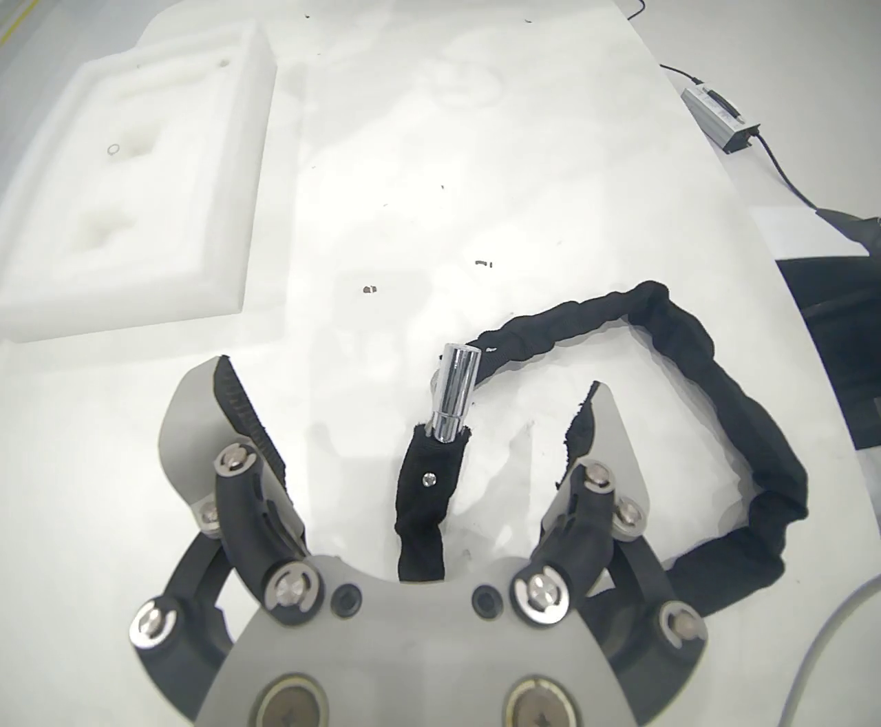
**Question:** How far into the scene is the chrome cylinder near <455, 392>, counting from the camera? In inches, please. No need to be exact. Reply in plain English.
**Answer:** 6 inches.

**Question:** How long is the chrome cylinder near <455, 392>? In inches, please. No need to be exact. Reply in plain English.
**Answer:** Looks like 2 inches.

